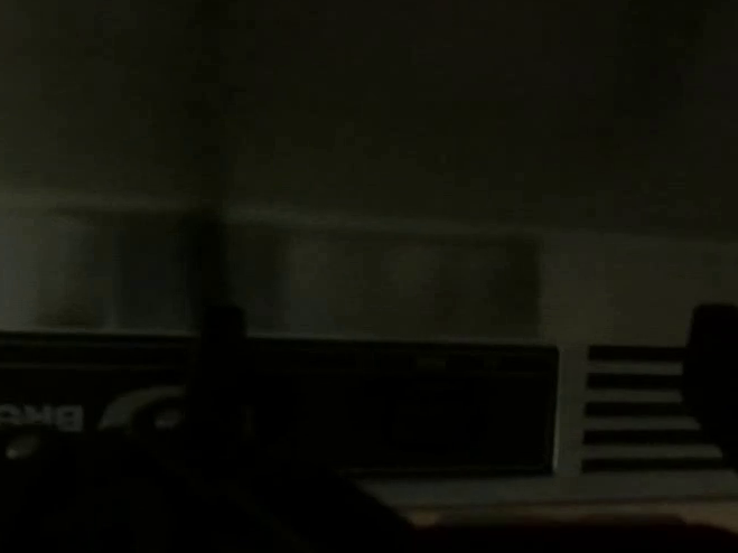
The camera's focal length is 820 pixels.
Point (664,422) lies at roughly 200 millimeters from the camera.
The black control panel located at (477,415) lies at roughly 184 millimeters from the camera.
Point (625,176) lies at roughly 187 millimeters from the camera.
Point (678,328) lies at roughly 198 millimeters from the camera.
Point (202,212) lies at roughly 160 millimeters from the camera.
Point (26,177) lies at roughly 149 millimeters from the camera.
